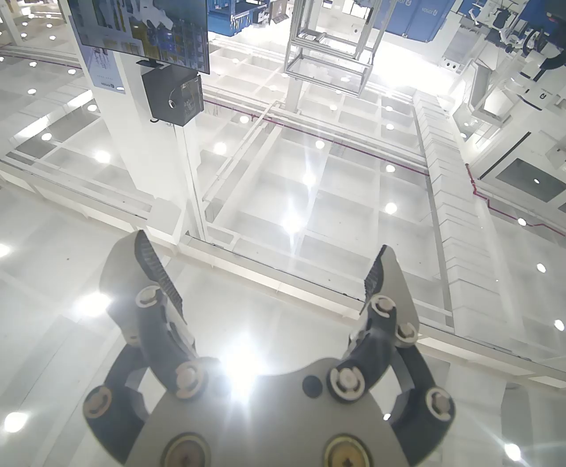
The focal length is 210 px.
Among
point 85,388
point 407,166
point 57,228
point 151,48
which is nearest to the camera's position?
point 151,48

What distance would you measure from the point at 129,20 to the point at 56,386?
349.2cm

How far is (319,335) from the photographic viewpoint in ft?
9.532

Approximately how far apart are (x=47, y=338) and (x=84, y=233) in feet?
4.907

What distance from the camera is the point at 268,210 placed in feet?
11.614

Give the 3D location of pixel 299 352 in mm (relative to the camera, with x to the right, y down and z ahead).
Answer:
(344, 1558, 2783)

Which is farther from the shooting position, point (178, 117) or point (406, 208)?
point (406, 208)

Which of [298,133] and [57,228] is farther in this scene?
[298,133]

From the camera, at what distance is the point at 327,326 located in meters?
2.970

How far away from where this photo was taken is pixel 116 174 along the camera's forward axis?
3534 mm

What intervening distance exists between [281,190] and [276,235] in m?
0.990

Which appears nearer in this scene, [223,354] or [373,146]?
[223,354]

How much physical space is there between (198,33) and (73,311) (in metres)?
3.307

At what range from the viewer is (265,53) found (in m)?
5.765

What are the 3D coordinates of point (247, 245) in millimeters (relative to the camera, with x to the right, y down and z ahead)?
(-353, 130, 2898)

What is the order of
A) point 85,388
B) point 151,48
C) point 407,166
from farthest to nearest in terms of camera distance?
point 407,166, point 85,388, point 151,48

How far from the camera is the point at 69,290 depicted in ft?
8.752

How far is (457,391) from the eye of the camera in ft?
7.651

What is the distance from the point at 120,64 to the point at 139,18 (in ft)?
1.332

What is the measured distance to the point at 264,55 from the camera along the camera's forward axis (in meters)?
5.772

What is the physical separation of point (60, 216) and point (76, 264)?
38.82 inches

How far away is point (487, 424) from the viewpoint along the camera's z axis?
213.6cm

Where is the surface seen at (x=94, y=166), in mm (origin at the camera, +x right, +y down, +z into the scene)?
(-3068, -1193, 3468)
